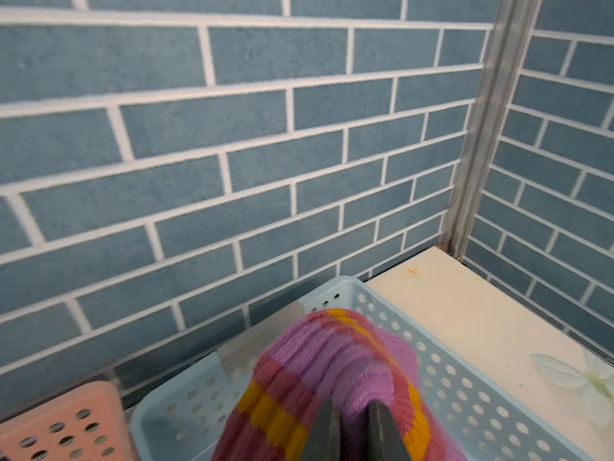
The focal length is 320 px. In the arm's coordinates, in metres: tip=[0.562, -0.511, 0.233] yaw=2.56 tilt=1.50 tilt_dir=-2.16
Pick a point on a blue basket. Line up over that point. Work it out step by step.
Blue basket: pixel (448, 389)
Where the gripper would land: (349, 402)
Offset right in the picture ≈ 0.097 m
Offset up in the picture ≈ 0.109 m
Picture right, in the arm's axes = (cos(yaw), sin(yaw)) = (cos(2.56), sin(2.56)) = (-0.836, 0.549)
Picture up, in the arm's axes = (-sin(yaw), cos(yaw)) = (-0.549, -0.836)
Move = offset right × picture right + offset up × picture up = 0.097 × (-0.836, 0.549) + 0.109 × (-0.549, -0.836) = (-0.141, -0.038) m
New position = tip + move = (0.562, -0.511) + (-0.141, -0.038) = (0.421, -0.549) m
Distance to move = √((-0.141)² + (-0.038)²) = 0.146 m
Lined up already (within 0.02 m)? 0.146 ≥ 0.02, so no
